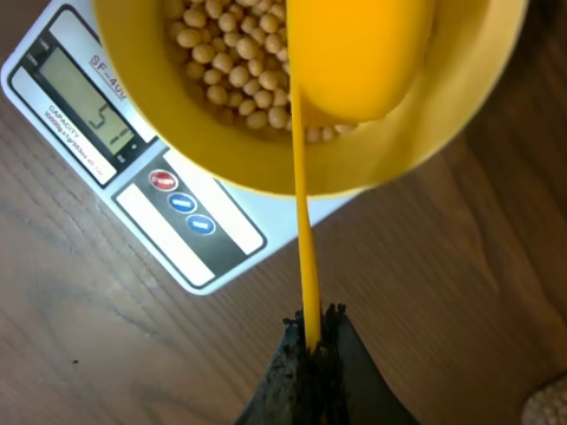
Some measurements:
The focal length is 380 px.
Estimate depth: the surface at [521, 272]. 0.204 metres
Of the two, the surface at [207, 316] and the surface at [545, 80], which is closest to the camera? the surface at [545, 80]
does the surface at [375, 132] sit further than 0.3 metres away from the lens no
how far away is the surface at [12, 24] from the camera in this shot 0.198 metres
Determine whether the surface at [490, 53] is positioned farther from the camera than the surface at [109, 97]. no
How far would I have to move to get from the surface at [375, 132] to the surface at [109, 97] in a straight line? 0.125 metres
